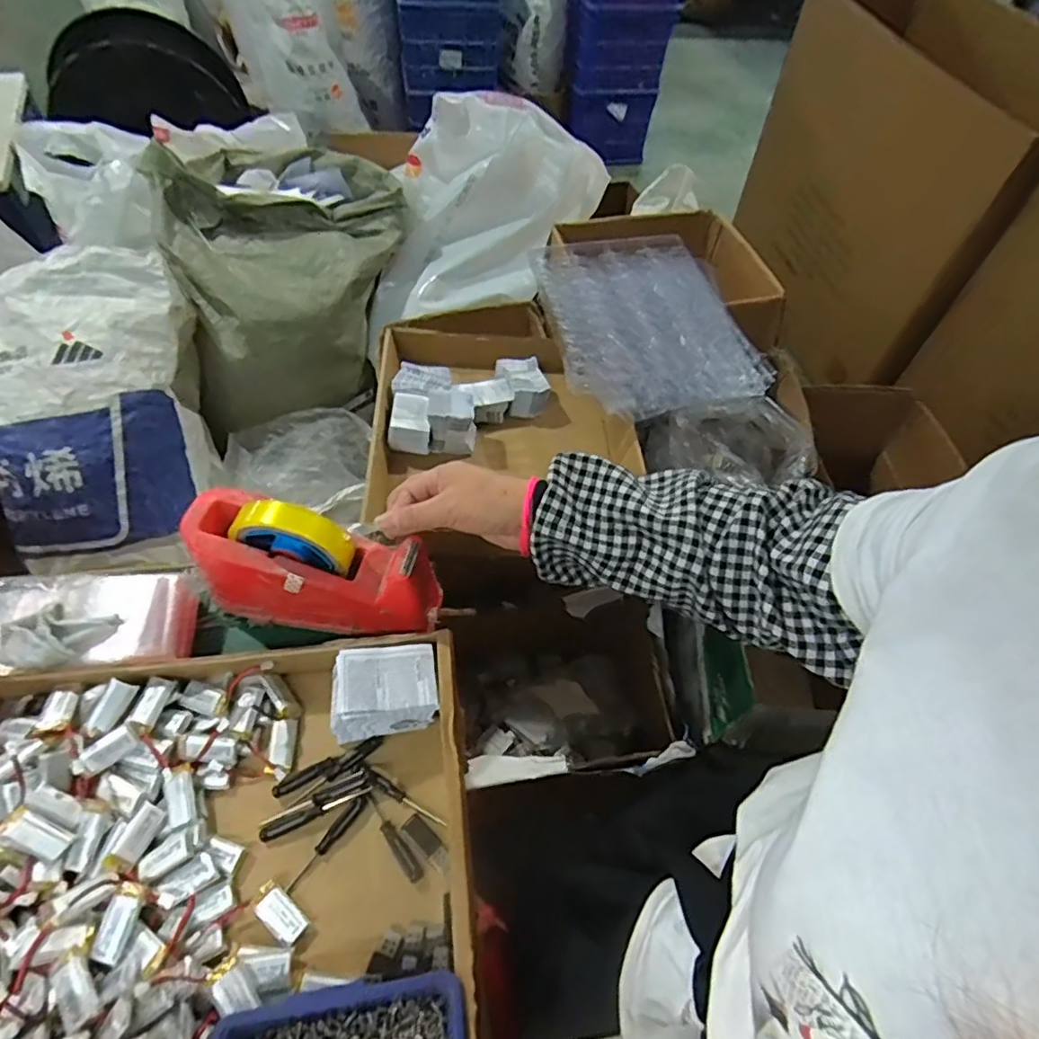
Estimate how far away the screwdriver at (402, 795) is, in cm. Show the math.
Edge pixels: (366, 766), (444, 827)
Actual size across the line of sight ~ 7.6 cm
Apparent size = sqrt((444 - 366)**2 + (827 - 766)**2) = 99 px
Focal length ~ 590 px
Distance from the camera = focal length * actual size / apparent size = 590 * 7.6 / 99 = 45.3 cm
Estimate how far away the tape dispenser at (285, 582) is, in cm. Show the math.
Edge pixels: (178, 530), (443, 601)
Actual size across the line of sight ~ 22.7 cm
Apparent size = sqrt((443 - 178)**2 + (601 - 530)**2) = 274 px
Distance from the camera = focal length * actual size / apparent size = 590 * 22.7 / 274 = 48.9 cm
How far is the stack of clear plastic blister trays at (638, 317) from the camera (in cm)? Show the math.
Edge pixels: (564, 364), (770, 366)
Actual size across the line of sight ~ 31.8 cm
Apparent size = sqrt((770 - 564)**2 + (366 - 364)**2) = 206 px
Distance from the camera = focal length * actual size / apparent size = 590 * 31.8 / 206 = 91.1 cm
